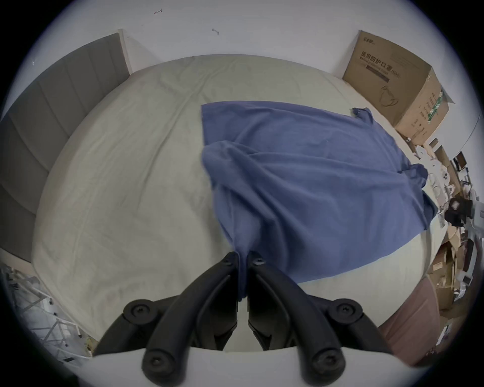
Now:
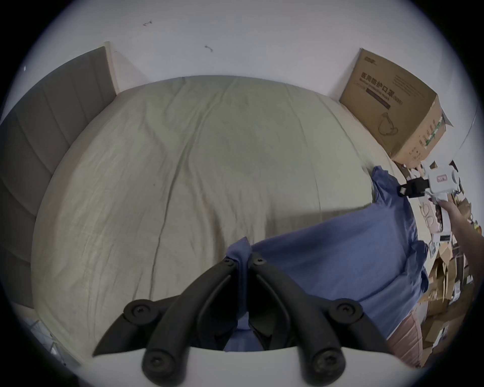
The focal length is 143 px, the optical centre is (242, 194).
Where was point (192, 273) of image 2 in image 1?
[191, 162]
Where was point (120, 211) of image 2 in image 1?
[136, 132]
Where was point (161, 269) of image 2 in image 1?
[163, 162]
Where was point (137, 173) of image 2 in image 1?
[154, 109]
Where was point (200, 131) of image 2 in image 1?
[209, 84]
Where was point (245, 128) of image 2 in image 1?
[247, 82]
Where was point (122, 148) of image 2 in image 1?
[140, 100]
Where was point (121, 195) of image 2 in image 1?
[138, 124]
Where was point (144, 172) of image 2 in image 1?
[160, 108]
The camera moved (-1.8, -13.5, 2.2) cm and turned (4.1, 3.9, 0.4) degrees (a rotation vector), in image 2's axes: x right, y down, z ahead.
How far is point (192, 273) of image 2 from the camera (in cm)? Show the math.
Same point in image 1: (191, 162)
Lens distortion: too large to triangulate
Estimated depth ~ 16.3 cm
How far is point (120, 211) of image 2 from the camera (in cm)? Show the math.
Same point in image 1: (136, 132)
Lens distortion: too large to triangulate
Estimated depth ~ 18.9 cm
